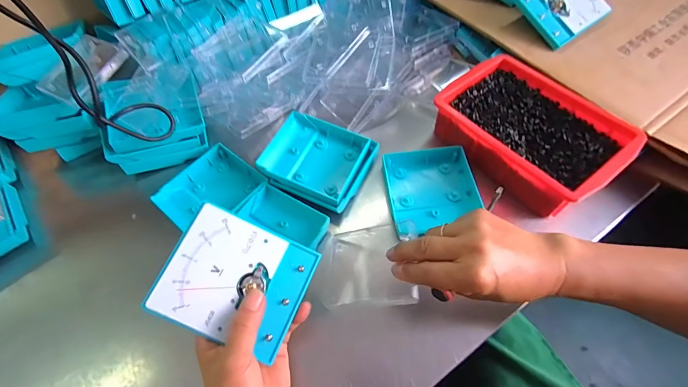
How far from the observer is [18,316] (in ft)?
1.215

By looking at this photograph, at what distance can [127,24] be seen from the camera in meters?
0.454

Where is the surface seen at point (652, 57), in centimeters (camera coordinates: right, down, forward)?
(39.5, -17.4, 43.1)

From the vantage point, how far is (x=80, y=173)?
1.516ft

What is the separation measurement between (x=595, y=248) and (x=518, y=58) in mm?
290

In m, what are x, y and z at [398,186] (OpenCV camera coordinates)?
(0.069, -0.009, 0.422)

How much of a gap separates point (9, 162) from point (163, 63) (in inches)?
10.57

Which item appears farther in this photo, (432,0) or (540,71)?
(432,0)

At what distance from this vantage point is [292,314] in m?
0.282

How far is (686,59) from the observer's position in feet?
1.405

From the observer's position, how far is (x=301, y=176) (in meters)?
0.417

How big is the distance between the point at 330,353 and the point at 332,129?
0.274 m

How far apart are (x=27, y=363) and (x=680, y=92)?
0.787 metres

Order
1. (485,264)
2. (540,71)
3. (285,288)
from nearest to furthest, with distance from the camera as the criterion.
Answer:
(485,264) < (285,288) < (540,71)

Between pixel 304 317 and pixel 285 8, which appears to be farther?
pixel 285 8

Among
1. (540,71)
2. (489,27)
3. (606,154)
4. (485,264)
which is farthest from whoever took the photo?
(489,27)

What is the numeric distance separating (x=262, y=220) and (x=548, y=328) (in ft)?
3.379

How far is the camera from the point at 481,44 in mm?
497

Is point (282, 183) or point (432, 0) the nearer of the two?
point (282, 183)

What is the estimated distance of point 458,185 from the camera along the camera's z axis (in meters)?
0.416

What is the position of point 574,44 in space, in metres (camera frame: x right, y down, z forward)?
(0.311, -0.202, 0.452)

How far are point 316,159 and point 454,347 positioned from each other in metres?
0.267

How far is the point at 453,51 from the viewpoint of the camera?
52.8cm
